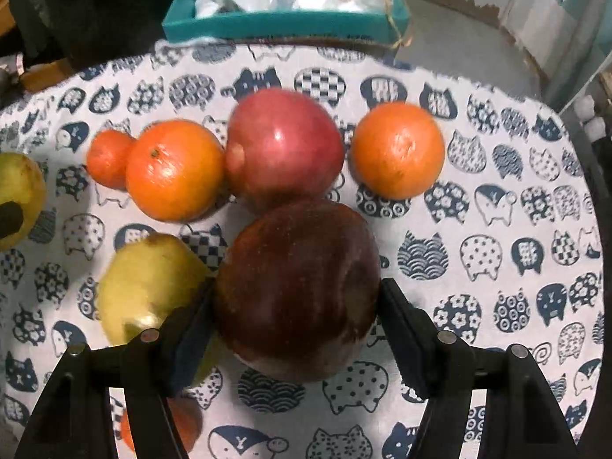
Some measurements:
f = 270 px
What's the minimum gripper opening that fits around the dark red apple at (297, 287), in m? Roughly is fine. 0.06 m
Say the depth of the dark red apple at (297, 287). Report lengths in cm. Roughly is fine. 9 cm
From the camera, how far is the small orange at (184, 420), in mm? 111 mm
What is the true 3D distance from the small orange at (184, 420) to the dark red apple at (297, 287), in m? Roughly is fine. 0.12 m
